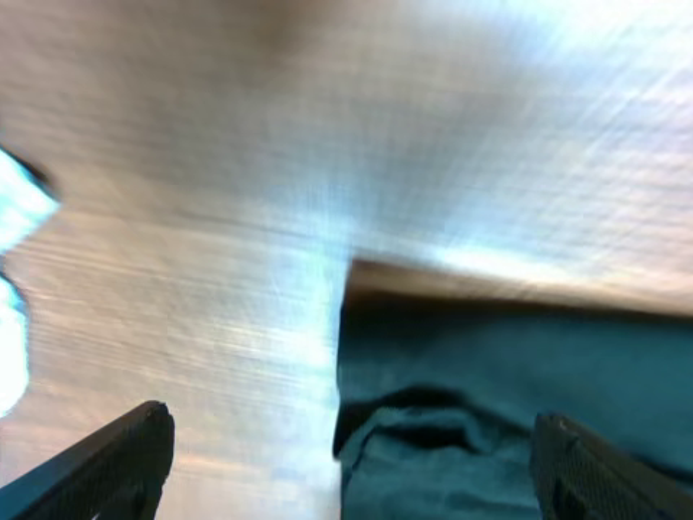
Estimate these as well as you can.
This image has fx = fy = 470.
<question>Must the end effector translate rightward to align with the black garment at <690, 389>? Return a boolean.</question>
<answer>true</answer>
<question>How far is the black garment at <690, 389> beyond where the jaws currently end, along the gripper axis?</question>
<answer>2.5 inches</answer>
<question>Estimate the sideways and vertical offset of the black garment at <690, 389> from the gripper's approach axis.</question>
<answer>right 4.9 inches; down 1.8 inches</answer>
